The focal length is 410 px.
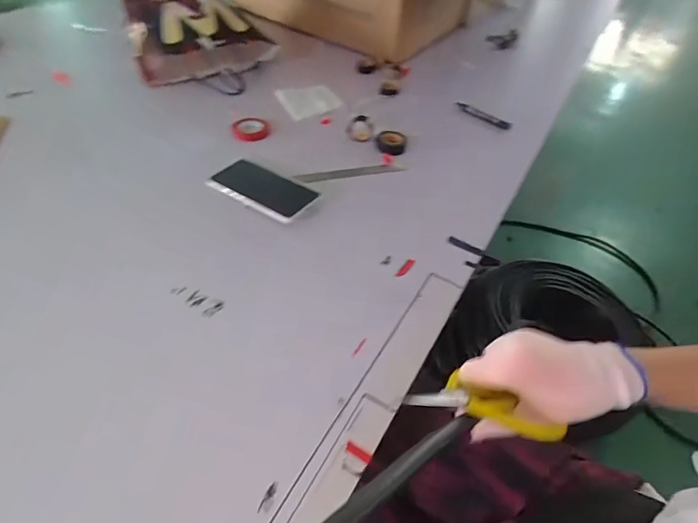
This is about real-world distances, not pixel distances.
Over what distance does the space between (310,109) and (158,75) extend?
0.325 meters

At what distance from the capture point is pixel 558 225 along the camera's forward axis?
5.733 ft

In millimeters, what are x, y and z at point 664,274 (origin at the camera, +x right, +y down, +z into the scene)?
(1430, 57, 1877)

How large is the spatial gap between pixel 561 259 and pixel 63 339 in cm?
172.4

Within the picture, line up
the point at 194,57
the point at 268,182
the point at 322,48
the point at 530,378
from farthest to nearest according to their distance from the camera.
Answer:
the point at 322,48, the point at 194,57, the point at 268,182, the point at 530,378

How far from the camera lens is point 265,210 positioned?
1.827ft

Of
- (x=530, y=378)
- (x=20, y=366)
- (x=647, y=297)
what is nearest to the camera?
(x=530, y=378)

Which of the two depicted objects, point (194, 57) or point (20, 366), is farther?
point (194, 57)

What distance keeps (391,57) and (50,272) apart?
3.737 ft

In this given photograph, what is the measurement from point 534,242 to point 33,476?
1615 millimetres

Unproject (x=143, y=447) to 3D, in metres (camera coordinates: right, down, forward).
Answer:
(-0.246, 0.223, 0.497)

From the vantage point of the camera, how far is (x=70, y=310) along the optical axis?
477 mm

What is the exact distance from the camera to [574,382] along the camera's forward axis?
1.107 ft

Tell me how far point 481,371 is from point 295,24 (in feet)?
4.007

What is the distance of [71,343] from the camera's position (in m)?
0.480

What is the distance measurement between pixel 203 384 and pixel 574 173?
1571mm

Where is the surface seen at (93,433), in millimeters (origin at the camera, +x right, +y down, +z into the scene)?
(-296, 199, 479)

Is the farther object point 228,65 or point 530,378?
point 228,65

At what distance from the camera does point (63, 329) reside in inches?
18.73

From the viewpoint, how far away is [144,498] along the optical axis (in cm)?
47.8

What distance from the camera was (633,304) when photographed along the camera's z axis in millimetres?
1786

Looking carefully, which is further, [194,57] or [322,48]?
[322,48]

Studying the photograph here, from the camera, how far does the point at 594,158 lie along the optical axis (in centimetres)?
159.3
